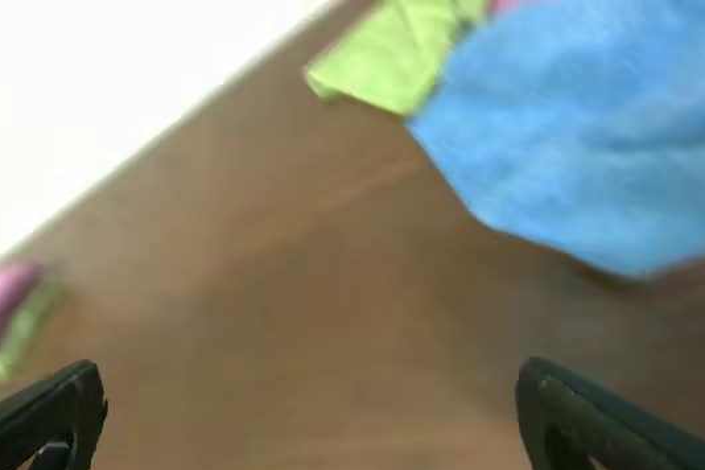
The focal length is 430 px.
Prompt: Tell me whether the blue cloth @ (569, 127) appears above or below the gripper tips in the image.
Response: Above

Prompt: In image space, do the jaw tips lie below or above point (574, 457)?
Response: Above

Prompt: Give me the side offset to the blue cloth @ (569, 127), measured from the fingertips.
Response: Right by 143 mm

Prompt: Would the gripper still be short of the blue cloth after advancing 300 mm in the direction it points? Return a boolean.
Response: False

